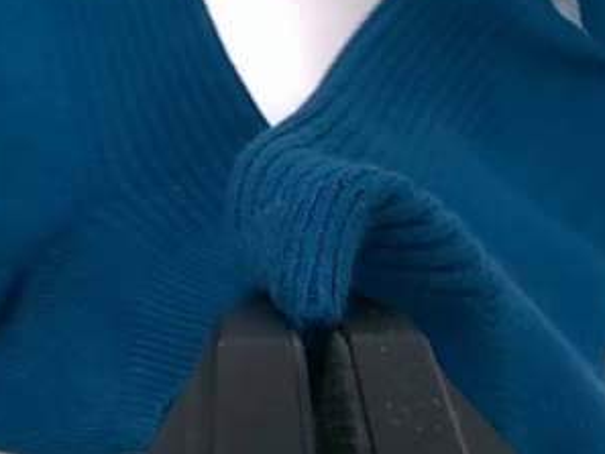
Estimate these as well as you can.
1. Estimate how far from the lens pixel (304, 11) is. (Unit: centimeters)
19.1 cm
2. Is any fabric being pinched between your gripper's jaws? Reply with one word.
Yes
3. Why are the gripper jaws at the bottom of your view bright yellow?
The gripper jaws aren't bright yellow; they are dark grey or black.
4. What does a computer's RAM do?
RAM temporarily holds the data and programs that the computer is currently using.
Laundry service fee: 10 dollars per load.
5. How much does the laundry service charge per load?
The laundry service charges 10 dollars per load.
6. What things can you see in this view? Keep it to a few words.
Blue ribbed fabric, dark gripper jaws, pale surface.
